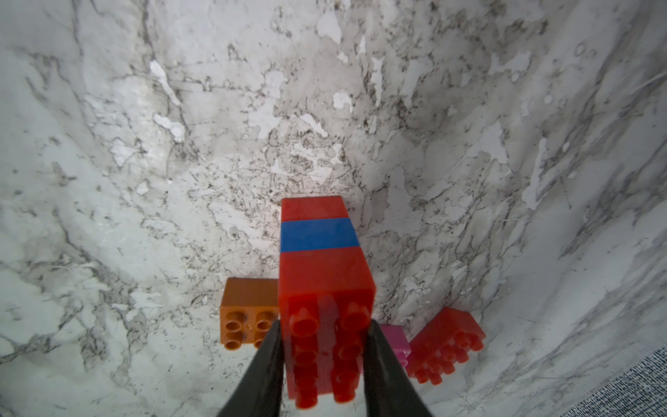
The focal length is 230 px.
TCP correction for the blue brick: Left 0.4 centimetres; up 3.4 centimetres
